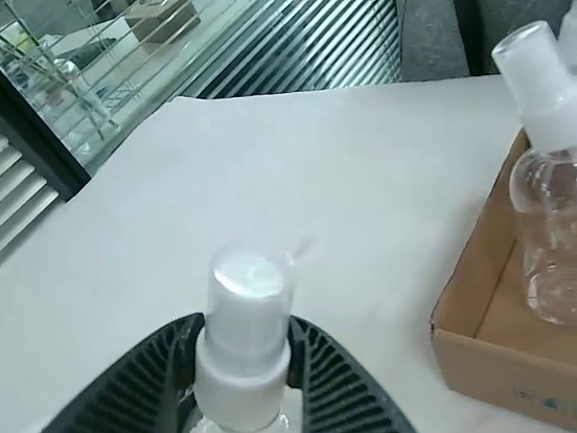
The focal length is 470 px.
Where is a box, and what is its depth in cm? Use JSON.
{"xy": [504, 358], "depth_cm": 19.3}
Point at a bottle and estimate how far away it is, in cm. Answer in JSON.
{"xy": [540, 83], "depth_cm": 16.3}
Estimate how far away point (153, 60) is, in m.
0.734
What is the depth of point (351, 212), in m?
0.361
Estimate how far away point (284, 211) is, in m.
0.397
